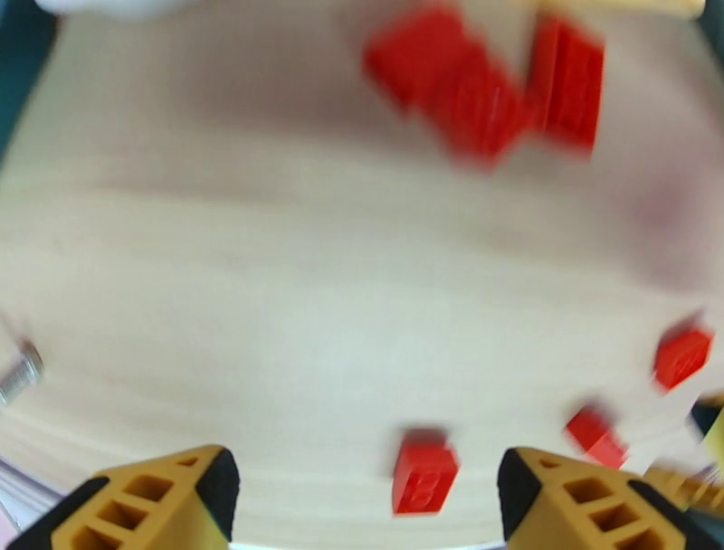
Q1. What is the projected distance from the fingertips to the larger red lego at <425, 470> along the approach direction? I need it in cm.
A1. 6.6

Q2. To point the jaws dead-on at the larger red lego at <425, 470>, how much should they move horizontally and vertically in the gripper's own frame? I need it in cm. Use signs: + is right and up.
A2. 3.2, -9.9

